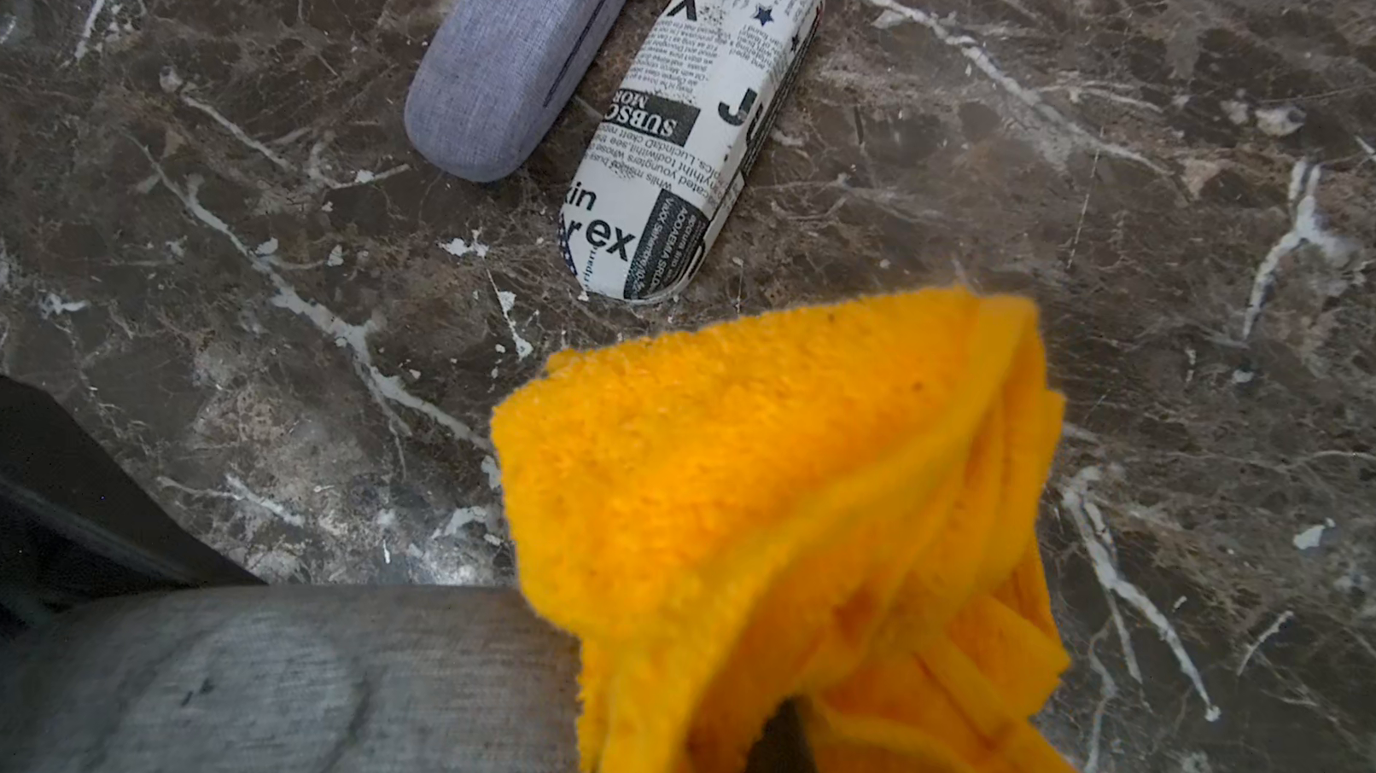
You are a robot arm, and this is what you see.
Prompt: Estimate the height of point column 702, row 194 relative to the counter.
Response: 3.4 cm

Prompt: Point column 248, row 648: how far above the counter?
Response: 12.8 cm

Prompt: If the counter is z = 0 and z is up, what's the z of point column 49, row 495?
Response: 13.1 cm

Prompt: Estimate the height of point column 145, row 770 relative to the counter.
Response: 14.0 cm

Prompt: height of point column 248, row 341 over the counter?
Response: 0.0 cm

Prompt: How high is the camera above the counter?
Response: 23.8 cm

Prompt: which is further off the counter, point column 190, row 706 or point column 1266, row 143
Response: Point column 190, row 706

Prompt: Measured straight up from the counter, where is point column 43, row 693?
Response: 13.0 cm

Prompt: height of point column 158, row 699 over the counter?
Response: 13.3 cm

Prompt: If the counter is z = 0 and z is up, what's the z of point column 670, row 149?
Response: 3.8 cm

